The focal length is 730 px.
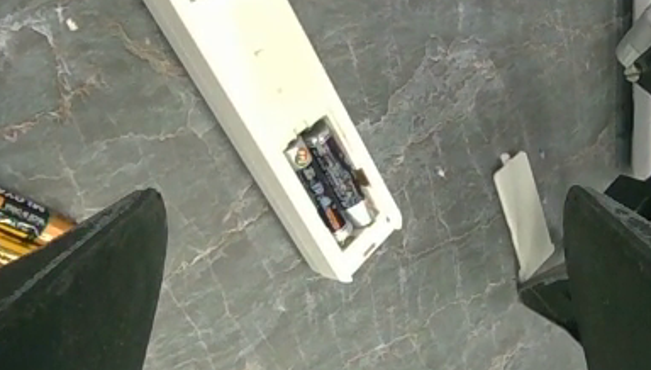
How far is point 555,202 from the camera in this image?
371mm

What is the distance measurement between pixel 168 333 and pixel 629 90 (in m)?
0.288

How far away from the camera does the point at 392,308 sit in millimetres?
310

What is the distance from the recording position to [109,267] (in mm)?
120

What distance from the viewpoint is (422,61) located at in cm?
30.0

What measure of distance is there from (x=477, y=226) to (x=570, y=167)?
2.99 inches

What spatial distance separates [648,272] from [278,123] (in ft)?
0.496

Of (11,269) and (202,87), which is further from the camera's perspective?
(202,87)

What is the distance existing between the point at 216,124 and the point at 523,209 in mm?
174

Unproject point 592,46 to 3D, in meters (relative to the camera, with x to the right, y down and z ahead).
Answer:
(0.141, -0.073, 0.373)

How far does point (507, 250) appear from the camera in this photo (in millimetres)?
353

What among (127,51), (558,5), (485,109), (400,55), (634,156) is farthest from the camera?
(634,156)

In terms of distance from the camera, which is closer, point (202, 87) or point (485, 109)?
point (202, 87)

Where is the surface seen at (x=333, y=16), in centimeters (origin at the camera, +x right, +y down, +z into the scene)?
(0.3, -6.3, 26.8)

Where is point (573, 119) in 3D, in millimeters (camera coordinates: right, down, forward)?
(129, -34, 371)

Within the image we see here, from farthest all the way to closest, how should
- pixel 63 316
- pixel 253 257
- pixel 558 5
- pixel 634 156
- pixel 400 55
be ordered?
pixel 634 156 > pixel 558 5 > pixel 400 55 > pixel 253 257 > pixel 63 316

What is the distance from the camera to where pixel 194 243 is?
0.249 metres

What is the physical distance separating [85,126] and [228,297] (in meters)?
0.078

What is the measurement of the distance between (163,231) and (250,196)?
10.6 cm

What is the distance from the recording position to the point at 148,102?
231mm

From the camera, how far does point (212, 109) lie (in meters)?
0.240

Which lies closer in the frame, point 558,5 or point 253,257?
point 253,257

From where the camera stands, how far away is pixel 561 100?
0.364m
